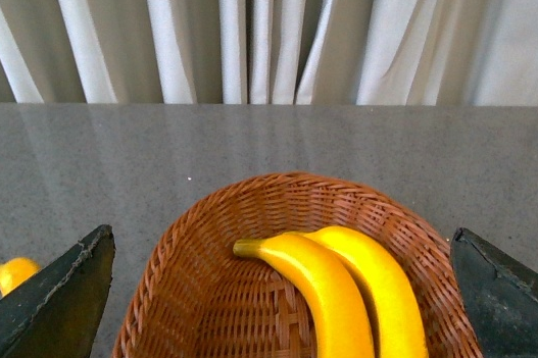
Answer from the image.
(1) Is the target, the wicker basket @ <213, 318>, left or right of where the fingers are?
Solution: left
(2) Using the camera on the wrist, should the hand be nudged up or down to point right at the wicker basket @ <213, 318>?
Solution: down
(3) how far forward must the claw go to be level with the wicker basket @ <213, 318>
Answer in mm.
Solution: roughly 136 mm
